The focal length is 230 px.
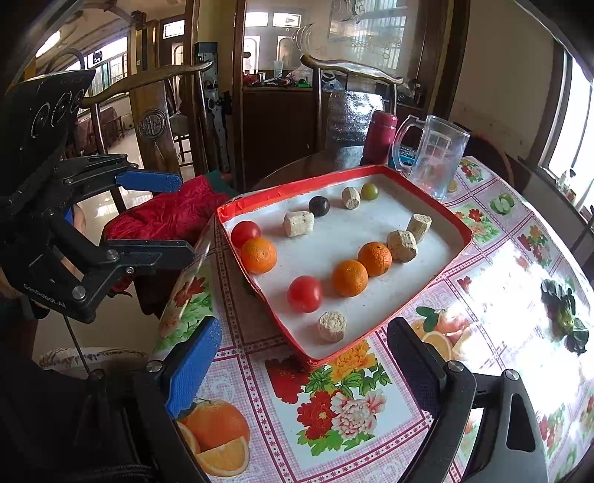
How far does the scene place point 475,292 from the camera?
0.755 ft

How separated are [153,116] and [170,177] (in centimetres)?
60.6

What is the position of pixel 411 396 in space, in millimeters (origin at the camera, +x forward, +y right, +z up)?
(150, 92, -120)

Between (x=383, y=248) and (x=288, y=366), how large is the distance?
5.73 inches

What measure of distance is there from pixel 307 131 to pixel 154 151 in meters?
0.780

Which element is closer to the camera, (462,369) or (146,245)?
(462,369)

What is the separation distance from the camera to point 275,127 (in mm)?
1052

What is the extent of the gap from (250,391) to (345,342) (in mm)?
89

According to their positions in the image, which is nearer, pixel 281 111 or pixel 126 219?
pixel 126 219

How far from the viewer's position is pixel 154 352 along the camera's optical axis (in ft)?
0.541

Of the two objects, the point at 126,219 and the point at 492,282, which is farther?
the point at 126,219

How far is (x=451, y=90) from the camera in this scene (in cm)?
108.1

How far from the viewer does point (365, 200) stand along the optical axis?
333 millimetres

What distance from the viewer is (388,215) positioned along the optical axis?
31.2 cm

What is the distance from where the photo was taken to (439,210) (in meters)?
0.307

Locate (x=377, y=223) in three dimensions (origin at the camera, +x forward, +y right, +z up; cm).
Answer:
(29.7, 10.2, 4.3)

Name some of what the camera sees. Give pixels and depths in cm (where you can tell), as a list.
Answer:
- dark round fruit (319, 205): 28.6 cm
- red tray (297, 187): 30.2 cm
- maroon flask (378, 137): 47.4 cm
- red cushion (171, 215): 55.5 cm
- small green fruit (370, 190): 32.3 cm
- clear glass pitcher (434, 156)

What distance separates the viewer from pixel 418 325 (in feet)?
0.652
